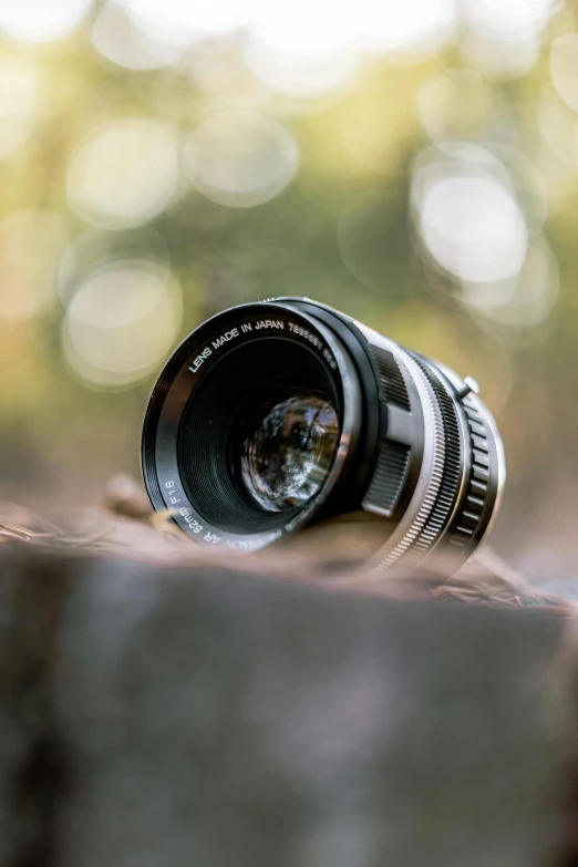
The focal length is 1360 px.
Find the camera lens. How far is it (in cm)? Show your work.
Location: (318, 437)
Endpoints: (148, 404), (504, 474)
Apparent size = sqrt((504 - 148)^2 + (474 - 404)^2) = 363 px
Real size ≈ 8.6 cm
Depth = focal length * real size / apparent size = 1360 * 8.6 / 363 = 32.2 cm
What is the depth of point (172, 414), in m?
0.33
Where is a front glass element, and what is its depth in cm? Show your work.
Location: (288, 450)
Endpoints: (262, 508), (313, 393)
Apparent size = sqrt((313 - 262)^2 + (508 - 393)^2) = 126 px
Real size ≈ 3.1 cm
Depth = focal length * real size / apparent size = 1360 * 3.1 / 126 = 33.5 cm
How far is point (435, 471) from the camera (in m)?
0.31
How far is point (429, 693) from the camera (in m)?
0.24
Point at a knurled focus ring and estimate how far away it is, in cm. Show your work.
Location: (433, 472)
Endpoints: (411, 558), (415, 361)
Apparent size = sqrt((415 - 411)^2 + (558 - 361)^2) = 197 px
Real size ≈ 4.5 cm
Depth = focal length * real size / apparent size = 1360 * 4.5 / 197 = 31.1 cm
